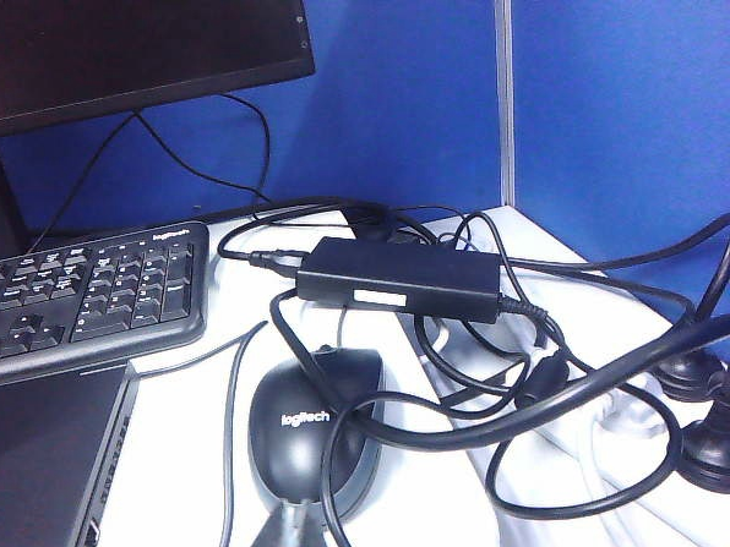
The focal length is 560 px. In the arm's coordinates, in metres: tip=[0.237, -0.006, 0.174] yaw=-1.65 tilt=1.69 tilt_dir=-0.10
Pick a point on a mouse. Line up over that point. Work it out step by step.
Mouse: at (312, 421)
Where the gripper would land: below the image
Offset right in the image ≈ -0.020 m
Offset up in the image ≈ 0.116 m
Image right, in the arm's axes = (cos(yaw), sin(yaw)) = (cos(-1.65), sin(-1.65)) = (-0.079, -0.997)
Image up, in the arm's axes = (-sin(yaw), cos(yaw)) = (0.997, -0.079)
Move = offset right * image right + offset up * image up = -0.020 * (-0.079, -0.997) + 0.116 * (0.997, -0.079) = (0.117, 0.011) m
Goal = tip + move = (0.237, -0.006) + (0.117, 0.011) = (0.354, 0.005) m
Length of the move = sqrt(0.117^2 + 0.011^2) = 0.118 m
Already lined up (within 0.02 m)? 0.118 >= 0.02, so no
